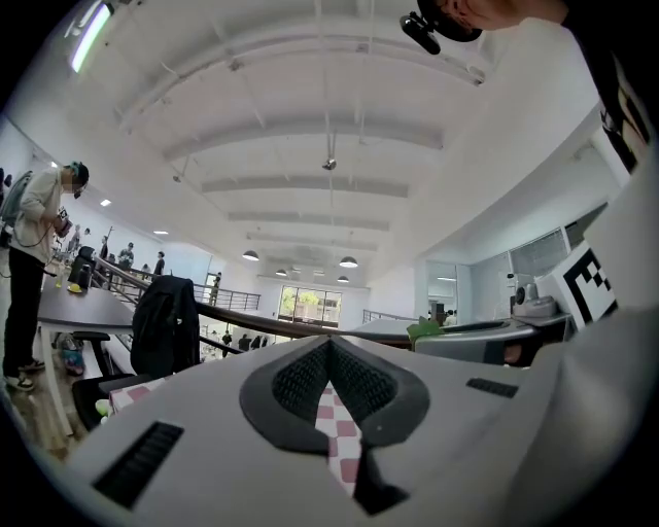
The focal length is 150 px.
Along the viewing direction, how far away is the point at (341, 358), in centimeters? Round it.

9 centimeters

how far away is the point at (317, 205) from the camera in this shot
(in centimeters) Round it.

406 centimeters

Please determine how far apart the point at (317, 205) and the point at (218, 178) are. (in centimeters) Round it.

274 centimeters

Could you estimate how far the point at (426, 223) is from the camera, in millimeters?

2566 millimeters

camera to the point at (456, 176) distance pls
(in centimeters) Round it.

166 centimeters

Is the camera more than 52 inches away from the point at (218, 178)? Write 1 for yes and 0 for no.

1

